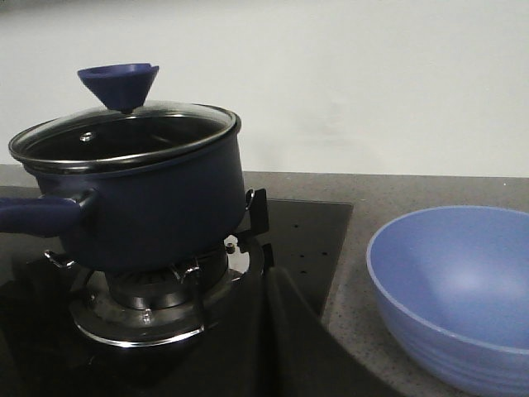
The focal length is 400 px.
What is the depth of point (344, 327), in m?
0.318
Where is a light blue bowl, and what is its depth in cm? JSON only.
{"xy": [449, 266], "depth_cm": 33.1}
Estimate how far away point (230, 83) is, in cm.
59.0
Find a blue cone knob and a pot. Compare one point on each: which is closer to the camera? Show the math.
Blue cone knob: at (121, 86), depth ~ 30.2 cm
Pot: at (140, 181), depth ~ 26.7 cm
Compare the depths: 26.7 < 30.2
Answer: pot
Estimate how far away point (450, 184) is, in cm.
53.0
